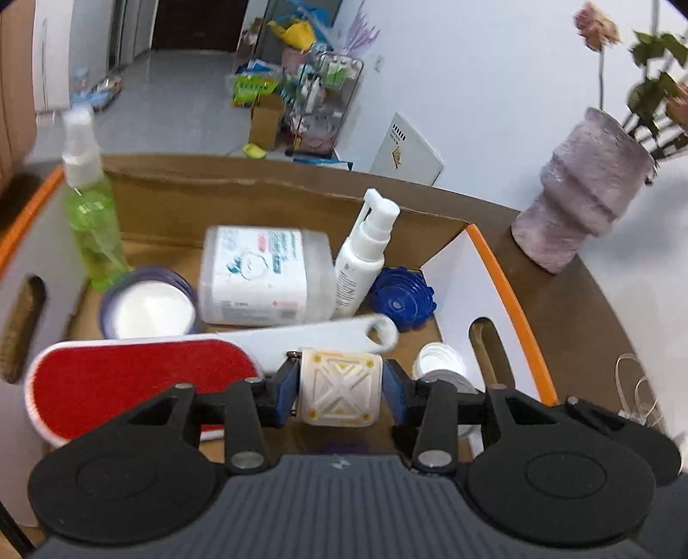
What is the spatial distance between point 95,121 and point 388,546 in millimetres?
2598

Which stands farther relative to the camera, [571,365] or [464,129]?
[464,129]

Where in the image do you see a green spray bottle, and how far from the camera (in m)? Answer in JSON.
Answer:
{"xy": [93, 219], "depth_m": 0.138}

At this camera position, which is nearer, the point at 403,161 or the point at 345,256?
the point at 345,256

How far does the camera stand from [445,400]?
3.39 inches

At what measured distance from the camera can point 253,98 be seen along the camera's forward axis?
2.058m

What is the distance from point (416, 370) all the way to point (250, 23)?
4434 mm

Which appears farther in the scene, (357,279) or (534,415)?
(357,279)

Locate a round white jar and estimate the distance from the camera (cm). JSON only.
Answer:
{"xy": [148, 310], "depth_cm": 18.5}

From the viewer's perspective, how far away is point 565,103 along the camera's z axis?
0.523m

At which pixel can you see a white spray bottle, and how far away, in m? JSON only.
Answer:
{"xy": [366, 254], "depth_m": 0.194}

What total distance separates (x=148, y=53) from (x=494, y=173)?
4362mm

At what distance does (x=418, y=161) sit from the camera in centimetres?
105.9

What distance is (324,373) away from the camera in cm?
13.7

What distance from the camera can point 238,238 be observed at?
0.642 ft

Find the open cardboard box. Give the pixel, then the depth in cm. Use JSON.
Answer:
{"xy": [267, 202], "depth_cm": 21.6}

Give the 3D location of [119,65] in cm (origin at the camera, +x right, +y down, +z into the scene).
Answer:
(-241.5, -238.9, 219.6)

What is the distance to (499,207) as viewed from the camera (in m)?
0.496

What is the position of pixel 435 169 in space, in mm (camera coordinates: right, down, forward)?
(304, -382, 976)

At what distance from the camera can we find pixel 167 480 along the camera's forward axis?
4.6 cm

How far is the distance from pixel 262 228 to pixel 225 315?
0.065 meters

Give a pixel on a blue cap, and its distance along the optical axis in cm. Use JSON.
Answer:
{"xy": [402, 297], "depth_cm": 24.6}

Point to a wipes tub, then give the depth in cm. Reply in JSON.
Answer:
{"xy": [262, 275], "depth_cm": 18.5}
